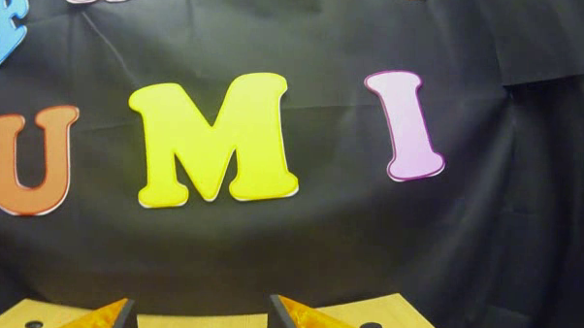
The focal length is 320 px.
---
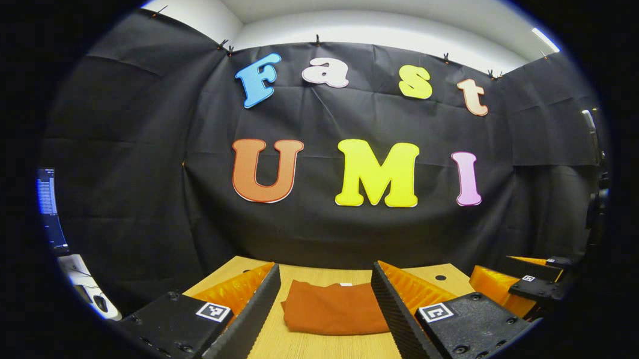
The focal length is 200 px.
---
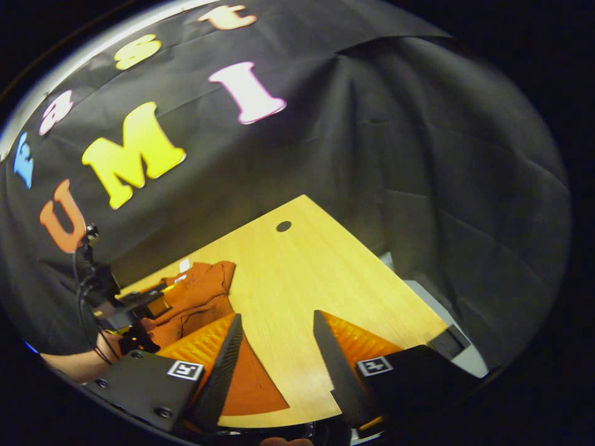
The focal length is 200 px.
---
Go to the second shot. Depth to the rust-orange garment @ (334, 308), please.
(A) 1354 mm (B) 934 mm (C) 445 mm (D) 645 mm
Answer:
C
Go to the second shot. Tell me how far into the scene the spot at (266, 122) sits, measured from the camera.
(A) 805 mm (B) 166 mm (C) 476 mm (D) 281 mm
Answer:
A
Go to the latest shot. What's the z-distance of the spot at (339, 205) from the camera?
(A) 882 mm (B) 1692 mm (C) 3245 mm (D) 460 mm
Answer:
A
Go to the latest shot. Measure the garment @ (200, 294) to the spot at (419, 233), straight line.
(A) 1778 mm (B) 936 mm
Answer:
B
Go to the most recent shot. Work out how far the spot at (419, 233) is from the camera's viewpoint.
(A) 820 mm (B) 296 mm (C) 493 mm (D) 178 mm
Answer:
A
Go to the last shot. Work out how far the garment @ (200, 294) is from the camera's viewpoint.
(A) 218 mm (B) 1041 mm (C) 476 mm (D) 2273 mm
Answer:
C
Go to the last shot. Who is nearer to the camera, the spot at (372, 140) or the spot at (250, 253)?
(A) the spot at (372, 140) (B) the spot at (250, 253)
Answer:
B
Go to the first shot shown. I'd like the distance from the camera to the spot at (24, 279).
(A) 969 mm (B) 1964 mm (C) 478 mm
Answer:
C
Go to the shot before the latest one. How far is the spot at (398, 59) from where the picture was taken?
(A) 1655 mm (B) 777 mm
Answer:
B
